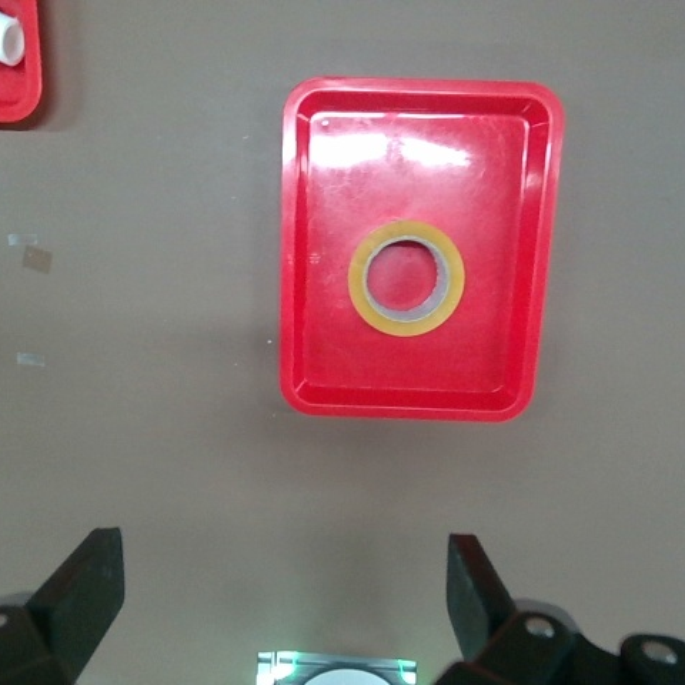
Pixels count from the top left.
[INFO] lateral correction for the tape at (418, 320): right
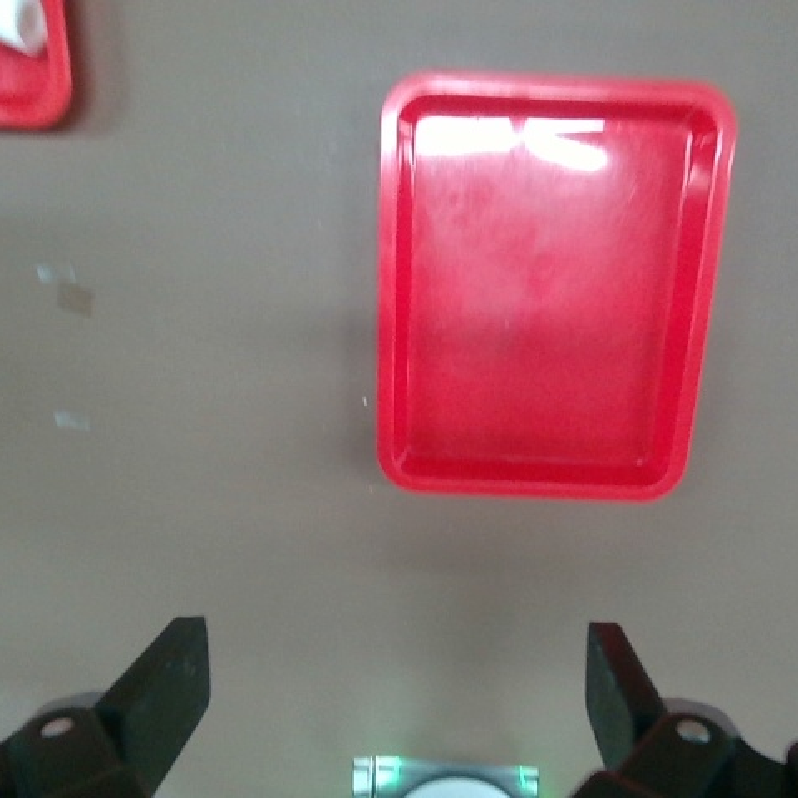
[INFO] lateral correction for the red tray at (554, 206): right
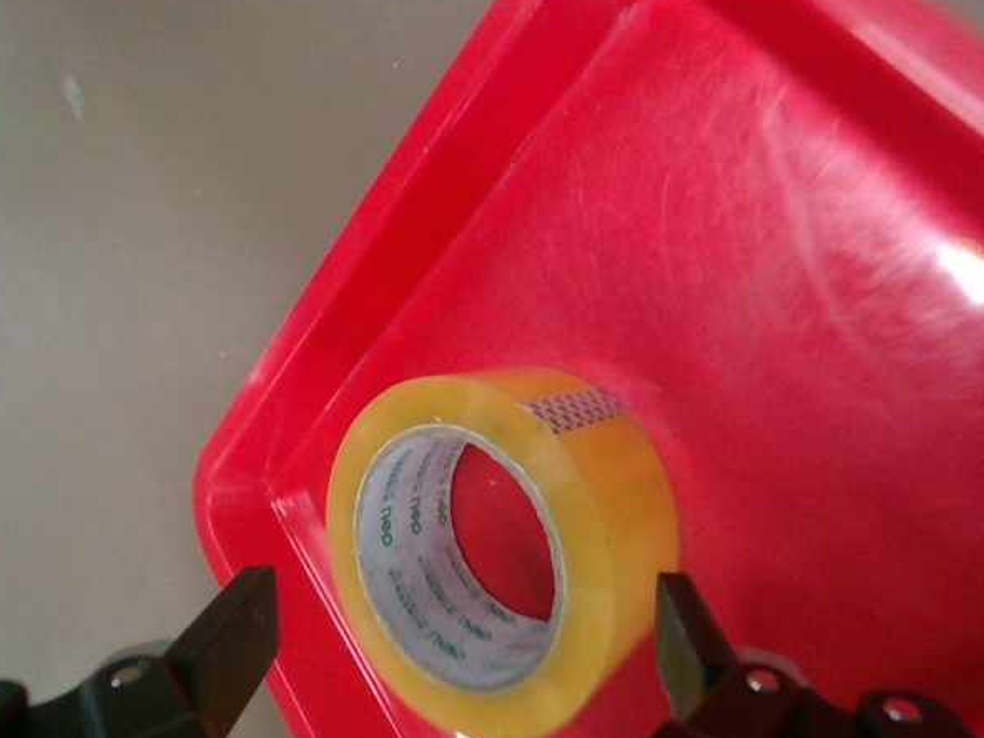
[INFO] lateral correction for the red tray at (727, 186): right
